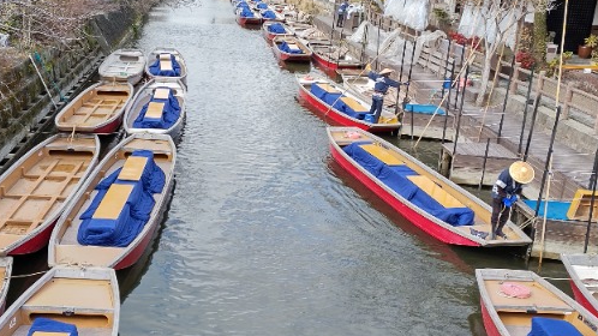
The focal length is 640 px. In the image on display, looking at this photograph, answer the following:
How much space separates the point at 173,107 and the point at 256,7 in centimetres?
3965

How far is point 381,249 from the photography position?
1698cm

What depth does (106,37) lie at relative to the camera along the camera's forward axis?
4131 centimetres

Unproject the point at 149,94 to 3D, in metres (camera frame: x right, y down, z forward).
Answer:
(-6.37, -3.15, 26.81)

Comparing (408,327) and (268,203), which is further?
(268,203)

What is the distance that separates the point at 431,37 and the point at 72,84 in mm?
18833

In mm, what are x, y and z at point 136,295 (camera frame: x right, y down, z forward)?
(-3659, 2876, 13968)

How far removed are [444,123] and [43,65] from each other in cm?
1749

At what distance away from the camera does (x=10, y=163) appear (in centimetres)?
2094

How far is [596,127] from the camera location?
68.7ft

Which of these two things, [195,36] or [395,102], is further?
[195,36]

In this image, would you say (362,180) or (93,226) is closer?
(93,226)

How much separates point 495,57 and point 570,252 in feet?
56.0

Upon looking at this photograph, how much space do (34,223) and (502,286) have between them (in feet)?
35.2

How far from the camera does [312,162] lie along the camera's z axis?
23171mm

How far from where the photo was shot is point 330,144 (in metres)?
23.4

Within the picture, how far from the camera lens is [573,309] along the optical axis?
12823 mm

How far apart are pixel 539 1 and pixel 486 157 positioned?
7.96 m

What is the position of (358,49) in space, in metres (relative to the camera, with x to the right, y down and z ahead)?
(3.63, -7.35, 40.65)

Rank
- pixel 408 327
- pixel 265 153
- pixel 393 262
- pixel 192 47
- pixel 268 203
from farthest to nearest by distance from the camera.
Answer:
pixel 192 47
pixel 265 153
pixel 268 203
pixel 393 262
pixel 408 327

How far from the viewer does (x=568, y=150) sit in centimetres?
2141

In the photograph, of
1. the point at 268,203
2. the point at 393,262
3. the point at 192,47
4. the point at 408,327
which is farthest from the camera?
the point at 192,47

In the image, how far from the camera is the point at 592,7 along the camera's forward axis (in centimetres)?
3219
